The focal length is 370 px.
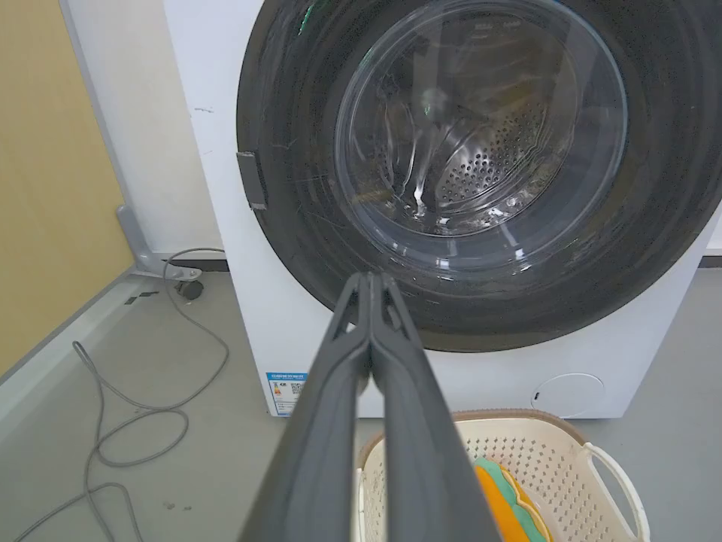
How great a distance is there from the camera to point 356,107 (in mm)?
400

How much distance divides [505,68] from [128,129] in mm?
974

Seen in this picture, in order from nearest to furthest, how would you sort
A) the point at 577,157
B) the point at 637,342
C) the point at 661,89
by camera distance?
the point at 661,89 → the point at 577,157 → the point at 637,342

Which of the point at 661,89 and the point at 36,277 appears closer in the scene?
the point at 661,89

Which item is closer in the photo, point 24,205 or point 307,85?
point 307,85

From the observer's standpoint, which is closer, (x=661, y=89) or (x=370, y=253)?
(x=661, y=89)

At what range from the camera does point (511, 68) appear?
0.38m

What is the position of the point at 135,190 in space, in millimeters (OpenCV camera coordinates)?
(-638, -229, 1050)

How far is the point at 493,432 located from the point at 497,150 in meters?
0.39

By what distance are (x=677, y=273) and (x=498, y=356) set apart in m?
0.26

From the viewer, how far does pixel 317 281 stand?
0.46 m

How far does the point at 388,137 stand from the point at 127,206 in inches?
35.50

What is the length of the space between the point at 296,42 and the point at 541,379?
1.845 feet

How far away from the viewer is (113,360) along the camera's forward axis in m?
0.88

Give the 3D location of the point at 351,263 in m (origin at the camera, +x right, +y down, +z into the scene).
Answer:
(-0.013, -0.010, 0.461)

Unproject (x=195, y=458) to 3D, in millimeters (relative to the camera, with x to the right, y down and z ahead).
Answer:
(-289, 327, 651)

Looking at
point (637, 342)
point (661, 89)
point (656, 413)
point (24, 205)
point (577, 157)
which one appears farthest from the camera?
point (24, 205)

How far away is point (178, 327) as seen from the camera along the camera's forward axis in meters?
0.97

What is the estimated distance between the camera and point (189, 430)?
0.70 metres

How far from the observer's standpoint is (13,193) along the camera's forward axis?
0.75m

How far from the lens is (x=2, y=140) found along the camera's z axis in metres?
0.72

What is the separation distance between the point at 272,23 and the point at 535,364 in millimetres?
550

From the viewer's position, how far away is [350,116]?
0.41 m
